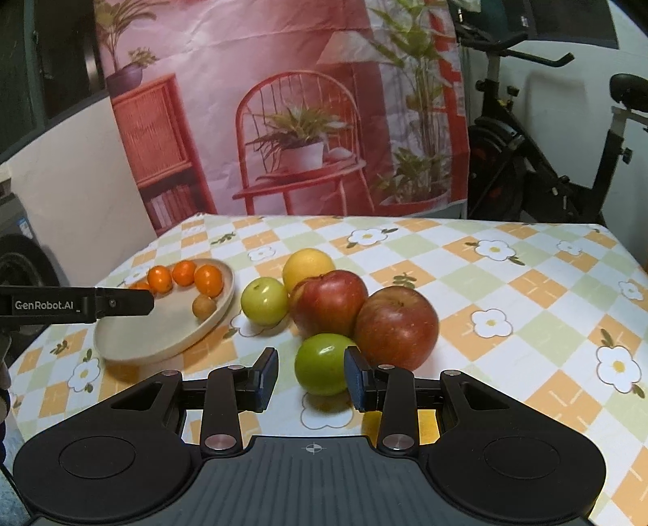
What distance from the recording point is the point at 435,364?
0.218 m

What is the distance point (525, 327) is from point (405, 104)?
3.191 feet

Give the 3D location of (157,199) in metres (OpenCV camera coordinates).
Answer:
(-0.461, -0.252, 0.807)

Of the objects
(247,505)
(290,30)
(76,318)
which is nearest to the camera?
(247,505)

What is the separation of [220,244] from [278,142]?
513 millimetres

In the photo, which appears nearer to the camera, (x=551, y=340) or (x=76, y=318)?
(x=76, y=318)

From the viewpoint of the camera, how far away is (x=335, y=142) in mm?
908

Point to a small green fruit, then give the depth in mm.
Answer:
(322, 364), 184 mm

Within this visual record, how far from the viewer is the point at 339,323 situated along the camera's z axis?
0.751 feet

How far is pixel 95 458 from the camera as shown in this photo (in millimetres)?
42

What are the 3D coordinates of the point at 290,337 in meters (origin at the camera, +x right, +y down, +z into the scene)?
(-0.019, 0.051, 0.281)

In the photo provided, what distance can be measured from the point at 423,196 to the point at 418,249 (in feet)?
2.823

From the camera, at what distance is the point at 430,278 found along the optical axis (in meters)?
0.312

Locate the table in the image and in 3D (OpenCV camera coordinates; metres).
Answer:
[527, 283], at (0.233, 0.001, 0.264)

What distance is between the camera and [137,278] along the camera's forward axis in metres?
0.457

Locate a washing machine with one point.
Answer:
(20, 263)

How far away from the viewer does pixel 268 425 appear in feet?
0.666

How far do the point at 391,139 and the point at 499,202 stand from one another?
57.0 cm

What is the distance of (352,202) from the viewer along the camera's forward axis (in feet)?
3.384

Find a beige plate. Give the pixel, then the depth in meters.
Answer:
(122, 344), 0.304 meters

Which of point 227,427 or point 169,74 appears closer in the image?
point 227,427
